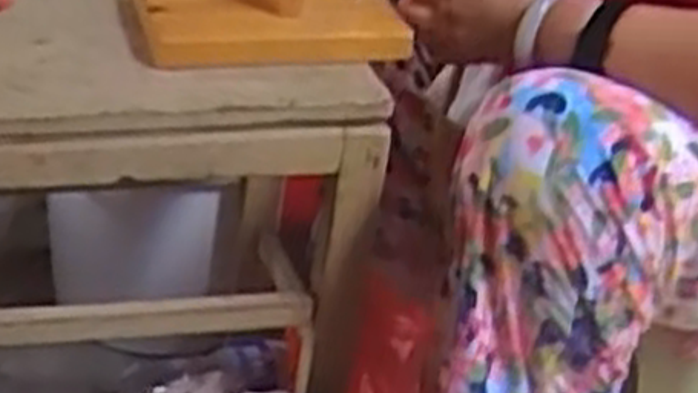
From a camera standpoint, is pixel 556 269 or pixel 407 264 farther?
pixel 407 264

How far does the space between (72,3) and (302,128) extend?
25.4cm

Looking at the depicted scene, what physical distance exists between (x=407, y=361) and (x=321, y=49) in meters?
0.400

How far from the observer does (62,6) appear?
1.034 m

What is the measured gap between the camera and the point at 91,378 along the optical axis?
1.324 m

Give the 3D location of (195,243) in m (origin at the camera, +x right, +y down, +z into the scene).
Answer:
(-0.168, 0.051, 1.303)

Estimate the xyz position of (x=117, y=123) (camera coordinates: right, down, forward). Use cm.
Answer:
(-17.6, -5.5, 89.8)

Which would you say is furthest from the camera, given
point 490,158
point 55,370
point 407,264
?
point 407,264

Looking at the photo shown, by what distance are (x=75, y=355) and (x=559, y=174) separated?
662mm

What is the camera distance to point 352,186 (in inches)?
38.92

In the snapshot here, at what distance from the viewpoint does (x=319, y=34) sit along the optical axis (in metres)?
0.988

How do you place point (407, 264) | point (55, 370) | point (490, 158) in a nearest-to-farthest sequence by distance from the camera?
1. point (490, 158)
2. point (55, 370)
3. point (407, 264)

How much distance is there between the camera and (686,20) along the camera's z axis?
988 millimetres

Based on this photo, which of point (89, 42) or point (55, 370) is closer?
point (89, 42)

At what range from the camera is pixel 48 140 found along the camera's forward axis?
2.873 feet

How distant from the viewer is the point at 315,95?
0.955 metres

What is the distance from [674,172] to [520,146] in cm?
12.4

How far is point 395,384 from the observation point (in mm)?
1249

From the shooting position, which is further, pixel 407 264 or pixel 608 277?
pixel 407 264

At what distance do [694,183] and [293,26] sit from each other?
0.339 meters

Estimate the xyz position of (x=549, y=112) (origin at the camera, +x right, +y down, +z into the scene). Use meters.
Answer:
(0.149, -0.063, 0.909)

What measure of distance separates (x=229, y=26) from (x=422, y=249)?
1.810 feet

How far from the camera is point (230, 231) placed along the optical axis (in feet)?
4.228
